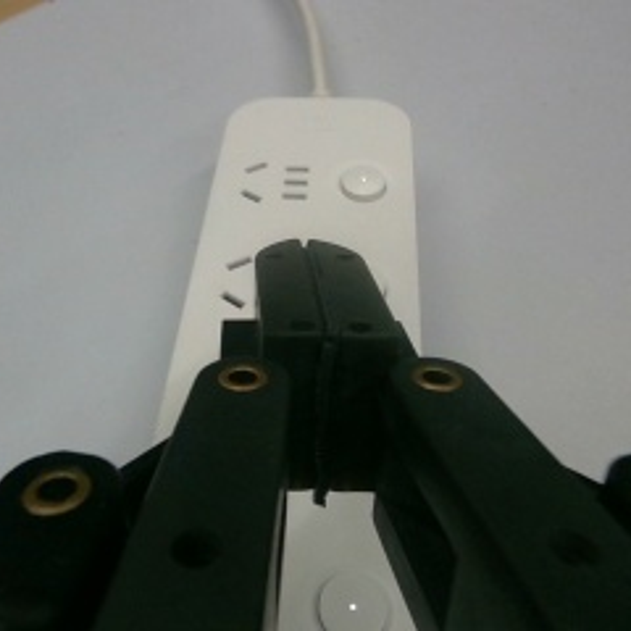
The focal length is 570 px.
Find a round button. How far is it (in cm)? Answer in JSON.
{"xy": [353, 606], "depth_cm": 12.6}
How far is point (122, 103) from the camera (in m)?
0.287
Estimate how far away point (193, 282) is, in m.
0.178
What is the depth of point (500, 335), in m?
0.192
